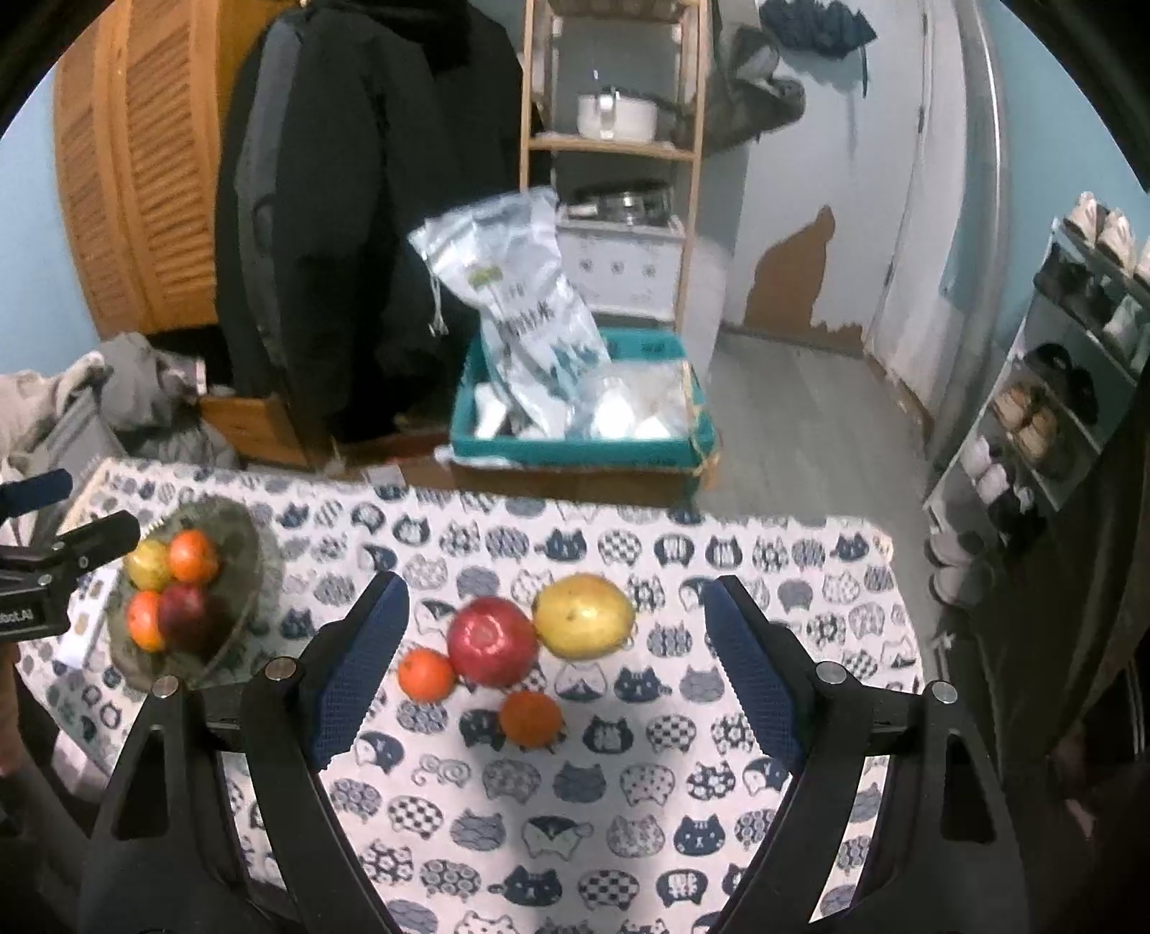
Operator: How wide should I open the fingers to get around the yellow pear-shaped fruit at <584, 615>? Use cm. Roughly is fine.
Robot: About 8 cm
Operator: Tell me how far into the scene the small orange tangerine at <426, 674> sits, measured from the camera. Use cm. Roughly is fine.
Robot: About 30 cm
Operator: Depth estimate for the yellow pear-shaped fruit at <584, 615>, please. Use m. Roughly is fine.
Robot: About 0.32 m
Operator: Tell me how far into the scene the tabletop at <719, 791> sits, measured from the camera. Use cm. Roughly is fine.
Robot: About 26 cm
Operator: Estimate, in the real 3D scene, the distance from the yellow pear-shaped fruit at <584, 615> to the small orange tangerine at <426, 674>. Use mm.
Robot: About 128 mm
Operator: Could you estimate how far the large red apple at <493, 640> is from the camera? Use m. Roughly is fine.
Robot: About 0.30 m
